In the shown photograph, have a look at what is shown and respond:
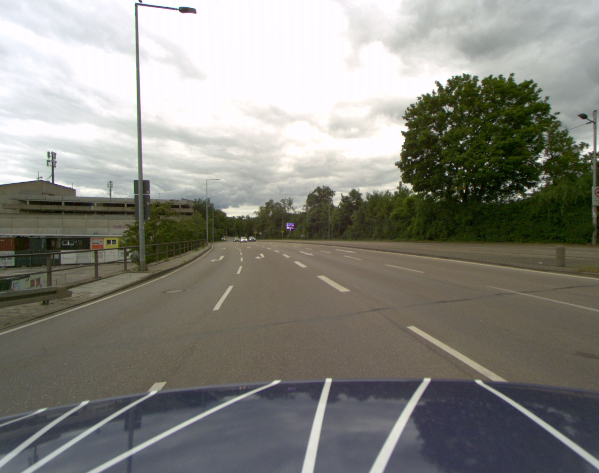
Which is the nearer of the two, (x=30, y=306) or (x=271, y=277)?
(x=30, y=306)

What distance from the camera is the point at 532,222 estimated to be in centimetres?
2044

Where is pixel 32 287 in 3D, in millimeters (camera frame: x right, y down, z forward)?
(-23743, 4568, 29023)

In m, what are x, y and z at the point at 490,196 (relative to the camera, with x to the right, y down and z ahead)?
(18.51, -3.84, 26.22)

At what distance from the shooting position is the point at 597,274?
7.39m

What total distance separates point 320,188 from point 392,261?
5848cm

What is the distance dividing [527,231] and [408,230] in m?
15.2

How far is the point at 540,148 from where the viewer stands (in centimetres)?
1982

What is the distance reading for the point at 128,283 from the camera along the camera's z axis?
1117 centimetres

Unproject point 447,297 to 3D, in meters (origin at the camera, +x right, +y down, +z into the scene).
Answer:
(3.56, 1.45, 6.62)

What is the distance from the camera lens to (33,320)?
676 centimetres

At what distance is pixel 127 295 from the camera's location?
9.53m

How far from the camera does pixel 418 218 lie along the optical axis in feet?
108

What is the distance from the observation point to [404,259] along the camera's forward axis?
15464 mm

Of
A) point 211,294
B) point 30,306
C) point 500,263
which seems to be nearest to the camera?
point 30,306

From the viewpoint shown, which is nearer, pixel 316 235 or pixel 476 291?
pixel 476 291

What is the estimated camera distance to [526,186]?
2300cm

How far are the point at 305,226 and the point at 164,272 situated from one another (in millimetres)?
62062

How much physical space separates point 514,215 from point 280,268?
2018 centimetres

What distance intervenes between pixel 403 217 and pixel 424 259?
75.5 feet

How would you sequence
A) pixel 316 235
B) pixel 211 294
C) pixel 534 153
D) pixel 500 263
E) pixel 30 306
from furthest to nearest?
pixel 316 235 > pixel 534 153 > pixel 500 263 > pixel 211 294 > pixel 30 306

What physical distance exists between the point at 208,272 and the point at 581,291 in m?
13.5

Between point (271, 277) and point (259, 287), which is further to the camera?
point (271, 277)
